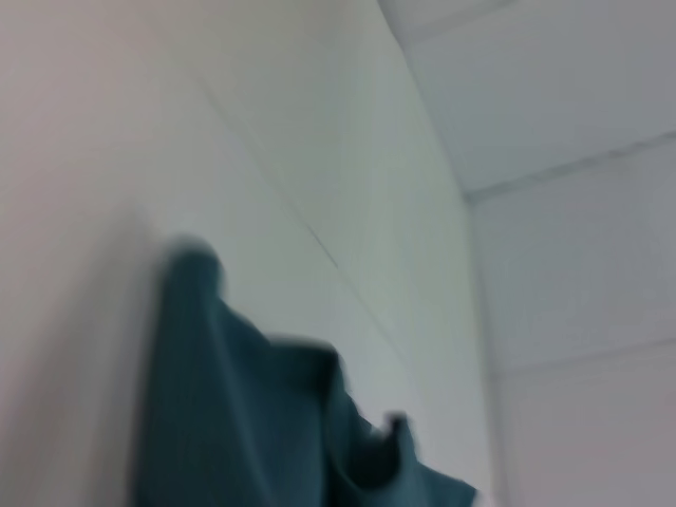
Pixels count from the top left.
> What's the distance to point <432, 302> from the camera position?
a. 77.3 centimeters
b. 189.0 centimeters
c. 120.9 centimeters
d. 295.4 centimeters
a.
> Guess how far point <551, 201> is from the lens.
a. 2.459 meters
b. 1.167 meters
b.
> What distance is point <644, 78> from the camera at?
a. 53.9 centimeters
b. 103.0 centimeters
b.
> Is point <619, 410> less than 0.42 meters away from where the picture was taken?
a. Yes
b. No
b.
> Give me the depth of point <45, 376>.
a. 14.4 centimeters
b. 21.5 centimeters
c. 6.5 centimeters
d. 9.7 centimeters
b.
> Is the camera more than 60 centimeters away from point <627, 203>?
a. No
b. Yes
b.
